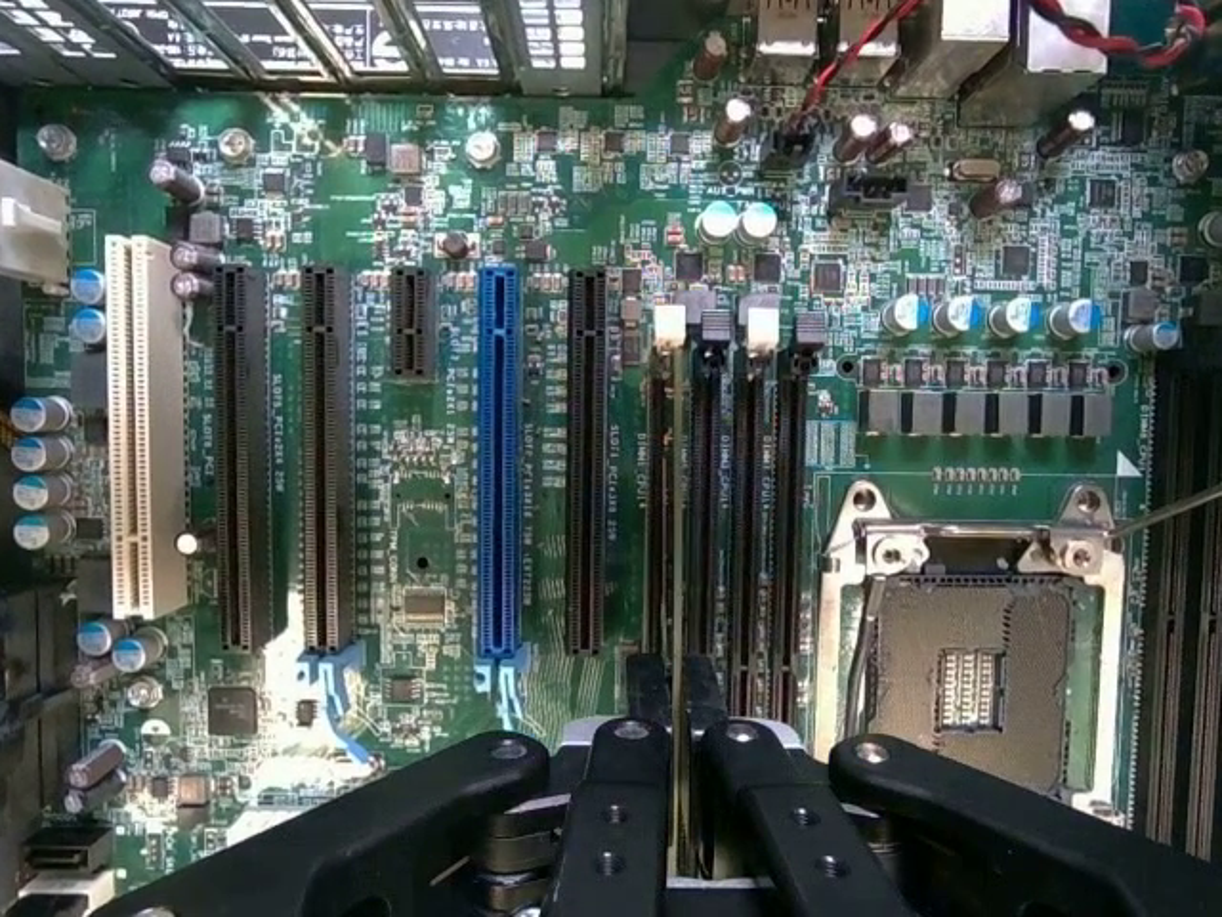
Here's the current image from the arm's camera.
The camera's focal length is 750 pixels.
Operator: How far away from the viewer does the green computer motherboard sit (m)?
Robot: The depth is 0.179 m.
